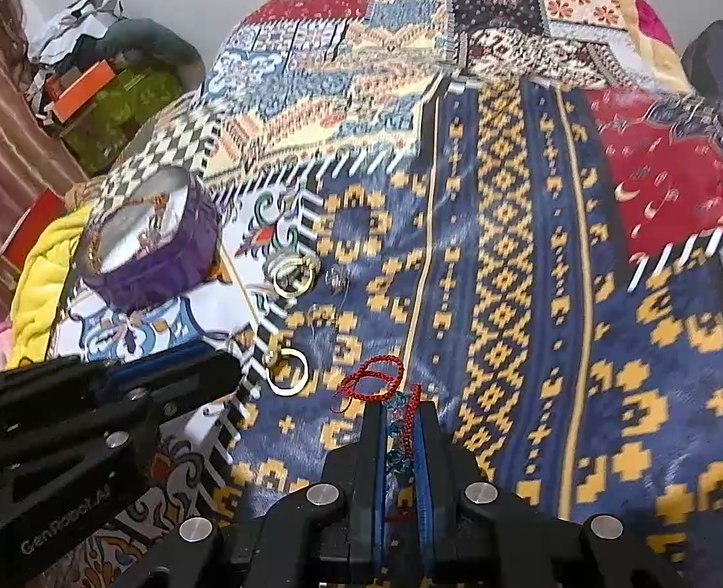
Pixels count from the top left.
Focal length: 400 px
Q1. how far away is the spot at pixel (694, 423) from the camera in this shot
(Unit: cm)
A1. 6.7 centimetres

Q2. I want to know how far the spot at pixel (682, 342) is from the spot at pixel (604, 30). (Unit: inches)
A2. 23.6 inches

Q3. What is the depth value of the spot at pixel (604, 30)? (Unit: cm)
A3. 42.6 centimetres

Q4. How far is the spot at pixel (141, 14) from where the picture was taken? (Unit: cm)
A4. 127.5 centimetres

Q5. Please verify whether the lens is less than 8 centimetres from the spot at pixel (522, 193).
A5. no

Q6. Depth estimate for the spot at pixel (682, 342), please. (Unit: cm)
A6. 8.2 centimetres

